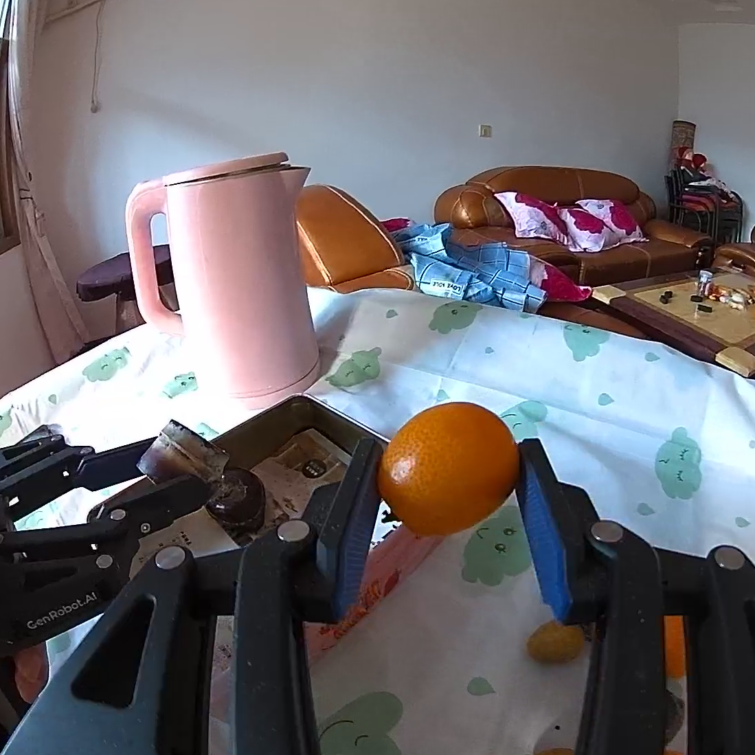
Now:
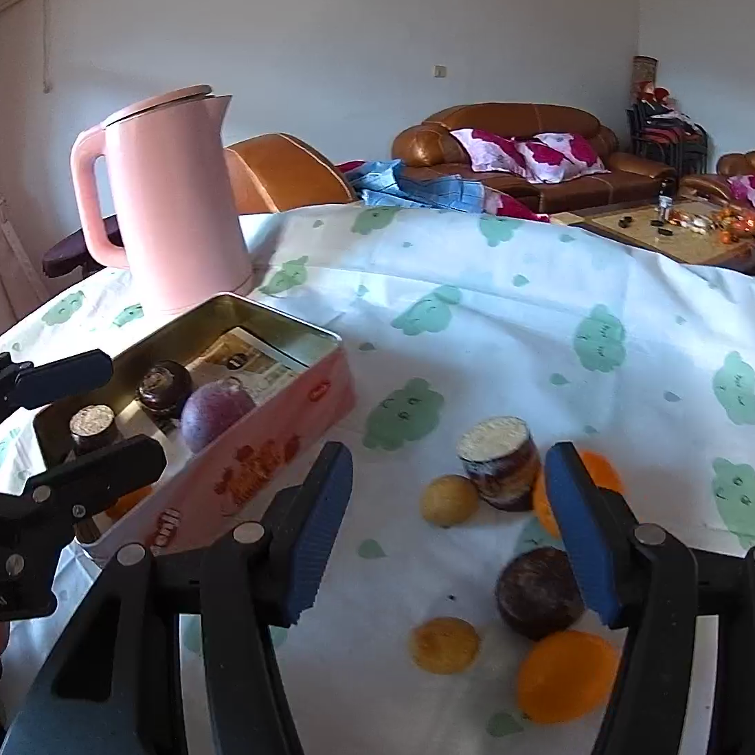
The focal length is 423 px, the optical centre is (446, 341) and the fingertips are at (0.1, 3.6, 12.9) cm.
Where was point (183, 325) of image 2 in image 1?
[256, 427]
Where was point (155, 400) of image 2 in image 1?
[227, 512]
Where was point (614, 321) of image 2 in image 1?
[692, 444]
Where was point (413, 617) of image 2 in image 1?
[523, 748]
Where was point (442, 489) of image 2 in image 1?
[554, 634]
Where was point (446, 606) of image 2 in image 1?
[552, 736]
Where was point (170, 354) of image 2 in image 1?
[240, 454]
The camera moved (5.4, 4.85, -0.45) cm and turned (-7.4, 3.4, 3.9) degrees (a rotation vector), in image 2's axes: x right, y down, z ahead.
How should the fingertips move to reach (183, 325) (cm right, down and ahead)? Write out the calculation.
Same point in image 1: (256, 427)
Lens distortion: too large to triangulate
Depth by eye ≈ 28.7 cm
Right of the camera ≈ -20.8 cm
Down from the camera ≈ -1.2 cm
Offset = (right, down, depth) - fingertips = (-20.8, -1.2, 28.7) - (0.1, 3.6, 12.9) = (-20.9, -4.8, 15.8) cm
Between the fingers? no
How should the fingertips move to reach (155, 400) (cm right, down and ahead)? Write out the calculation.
Same point in image 1: (227, 512)
Lens distortion: too large to triangulate
Depth by eye ≈ 23.9 cm
Right of the camera ≈ -20.0 cm
Down from the camera ≈ 4.1 cm
Offset = (right, down, depth) - fingertips = (-20.0, 4.1, 23.9) - (0.1, 3.6, 12.9) = (-20.1, 0.5, 11.0) cm
Between the fingers? no
